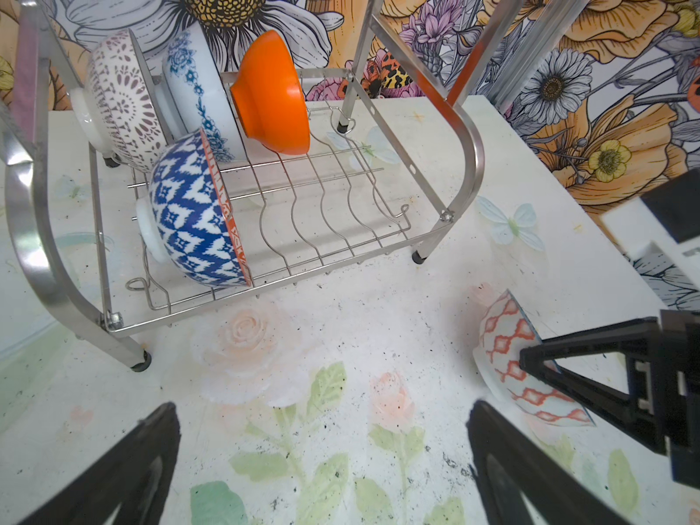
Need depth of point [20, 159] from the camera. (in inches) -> 5.3 inches
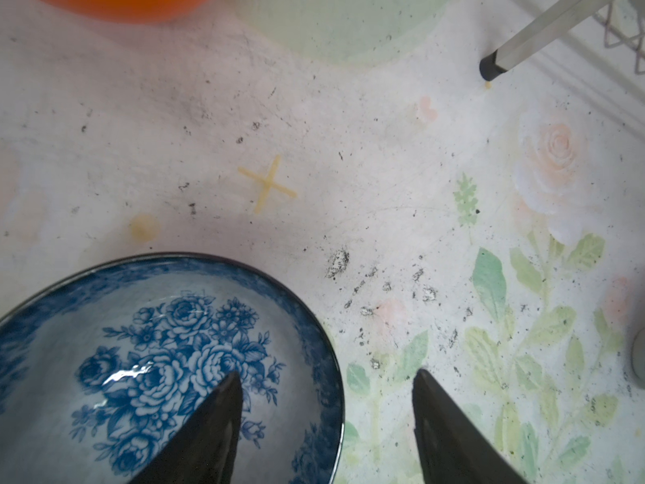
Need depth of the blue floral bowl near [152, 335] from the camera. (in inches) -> 4.9 inches
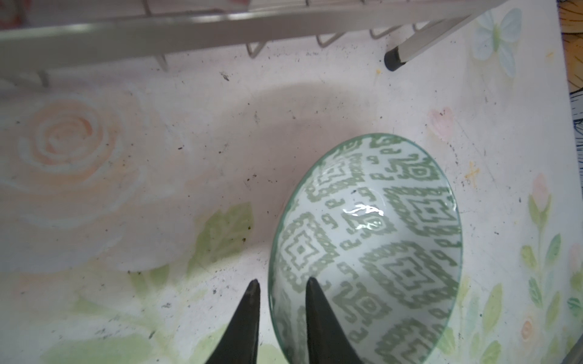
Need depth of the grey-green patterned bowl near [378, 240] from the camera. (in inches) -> 5.6 inches
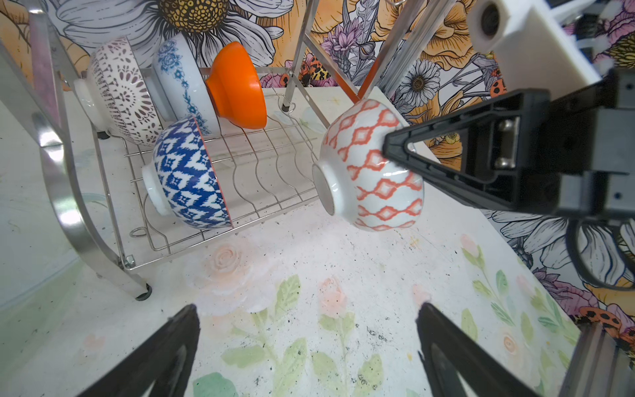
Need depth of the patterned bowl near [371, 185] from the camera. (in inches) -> 6.3 inches
